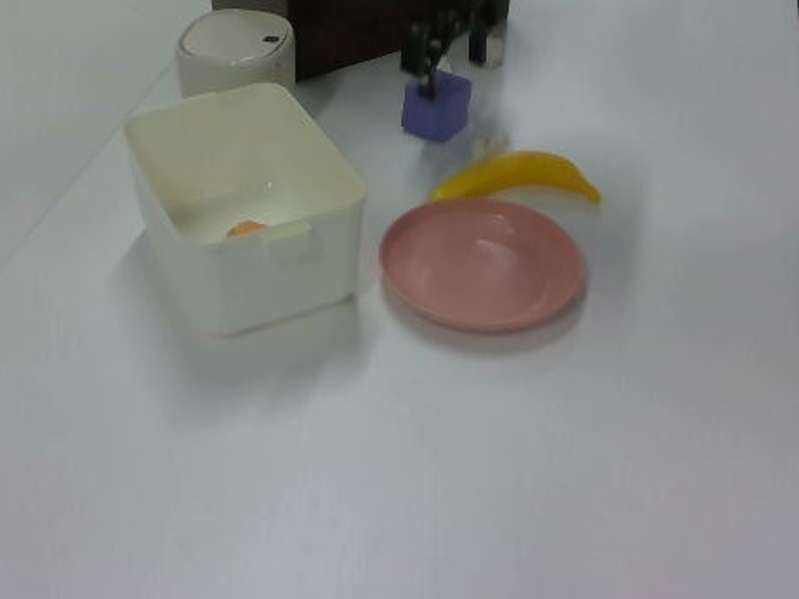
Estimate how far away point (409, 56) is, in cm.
119.6
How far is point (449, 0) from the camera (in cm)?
115.3
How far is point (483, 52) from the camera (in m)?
1.263
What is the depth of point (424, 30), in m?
1.160
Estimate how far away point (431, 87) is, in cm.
122.1
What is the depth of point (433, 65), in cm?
120.0
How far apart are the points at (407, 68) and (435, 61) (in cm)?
3.3
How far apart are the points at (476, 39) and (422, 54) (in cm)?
11.7
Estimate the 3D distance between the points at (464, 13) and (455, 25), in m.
0.025
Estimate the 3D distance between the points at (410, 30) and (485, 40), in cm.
13.0
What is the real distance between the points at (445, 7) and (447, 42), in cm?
4.6
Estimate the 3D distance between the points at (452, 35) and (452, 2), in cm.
4.9
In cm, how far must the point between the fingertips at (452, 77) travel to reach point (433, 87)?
5.1
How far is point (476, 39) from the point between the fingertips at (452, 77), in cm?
5.4
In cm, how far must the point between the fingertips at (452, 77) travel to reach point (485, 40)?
5.7
